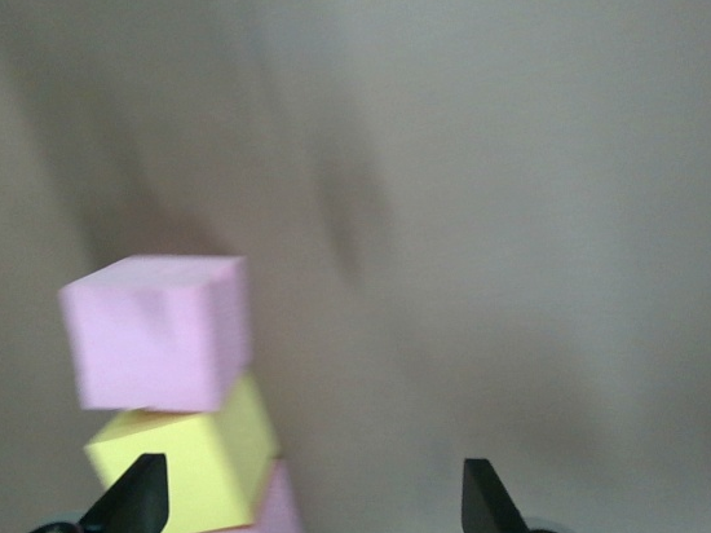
(1) Measure the sideways offset of the pink block at pixel (x=155, y=324) from the jaws. Give it in centimeters. Answer in JSON. Count left as positive.
Solution: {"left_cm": 7.3}
(2) Can you tell how far the pink block at pixel (x=155, y=324) is from the camera, in centimeters? Answer in JSON.
Solution: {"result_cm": 21.5}
